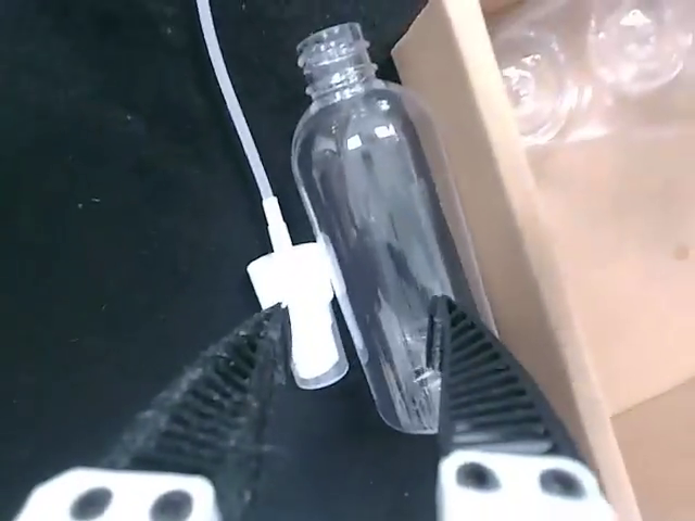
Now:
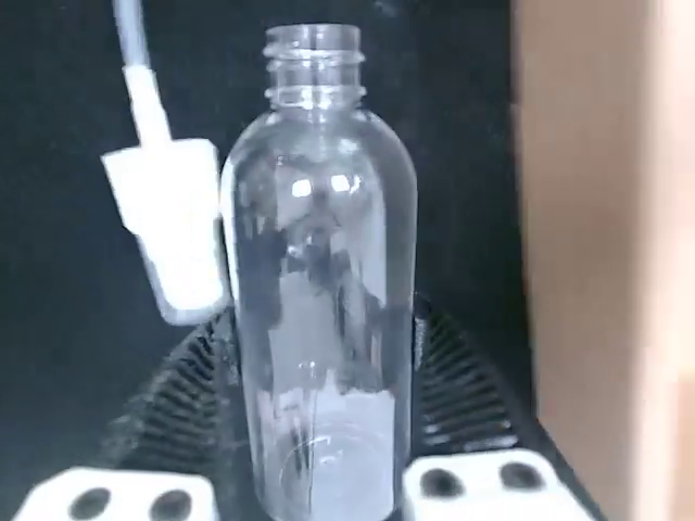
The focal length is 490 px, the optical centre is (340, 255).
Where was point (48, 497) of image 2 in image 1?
on the gripper
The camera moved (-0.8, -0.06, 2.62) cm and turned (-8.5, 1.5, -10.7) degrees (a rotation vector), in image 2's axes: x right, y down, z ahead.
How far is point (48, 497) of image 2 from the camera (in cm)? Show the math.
In image 1: it moves with the camera, so can't triangulate
Depth ~ 7.3 cm
